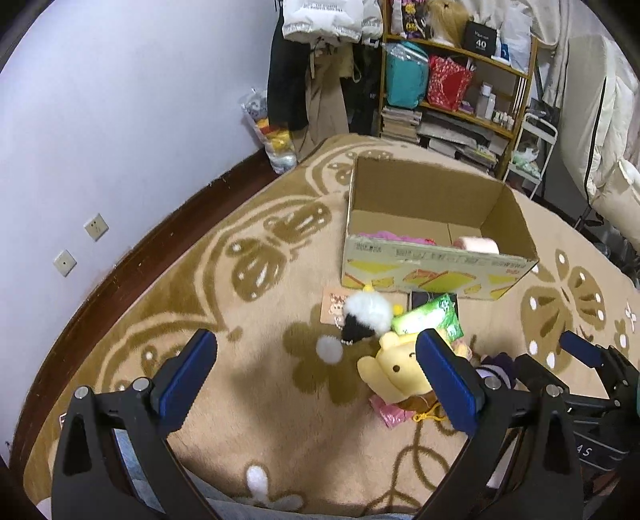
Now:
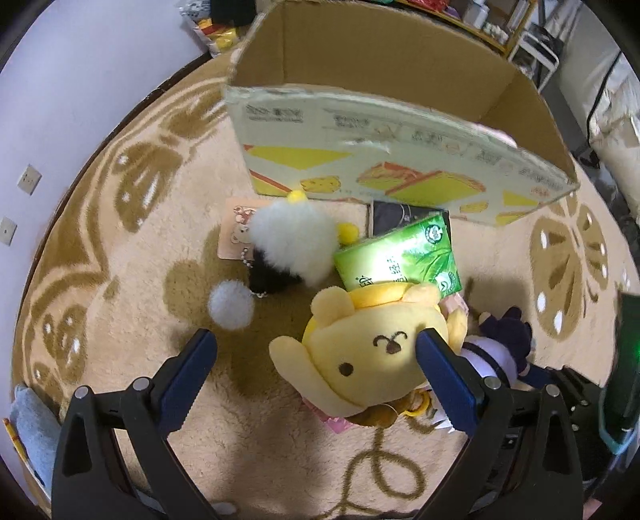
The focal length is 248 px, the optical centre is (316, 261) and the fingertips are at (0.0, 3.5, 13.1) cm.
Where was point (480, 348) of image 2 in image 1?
[481, 367]
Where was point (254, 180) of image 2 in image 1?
[345, 278]
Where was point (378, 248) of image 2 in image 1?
[414, 315]
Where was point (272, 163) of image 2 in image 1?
[359, 270]
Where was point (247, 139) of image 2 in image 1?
[350, 257]
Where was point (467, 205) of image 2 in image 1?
[468, 288]
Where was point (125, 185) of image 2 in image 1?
[239, 266]
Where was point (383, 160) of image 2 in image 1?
[417, 268]
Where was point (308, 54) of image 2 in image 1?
[371, 191]
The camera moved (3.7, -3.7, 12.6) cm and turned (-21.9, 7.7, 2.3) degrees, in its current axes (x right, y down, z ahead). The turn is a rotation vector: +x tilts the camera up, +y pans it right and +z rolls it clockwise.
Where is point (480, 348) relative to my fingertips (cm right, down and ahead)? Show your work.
Same point in image 1: (481, 367)
Lens distortion: too large to triangulate
Depth by eye ≈ 13.5 cm
Right of the camera ≈ 11.3 cm
Down from the camera ≈ 6.0 cm
Offset = (right, down, depth) − fingertips = (11.3, 6.0, 13.5) − (0.0, 3.5, 13.1) = (11.3, 2.5, 0.4) cm
If I closed now, would that point be between the fingertips? no
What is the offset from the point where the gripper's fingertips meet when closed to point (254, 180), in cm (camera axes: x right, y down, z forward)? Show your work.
Same point in image 1: (345, 278)
Lens distortion: too large to triangulate
Depth by eye ≈ 16.3 cm
Right of the camera ≈ -4.3 cm
Down from the camera ≈ -5.6 cm
Offset = (right, down, depth) − fingertips = (-4.3, -5.6, 16.3) − (0.0, 3.5, 13.1) = (-4.3, -9.1, 3.2) cm
If I closed now, would that point be between the fingertips? no
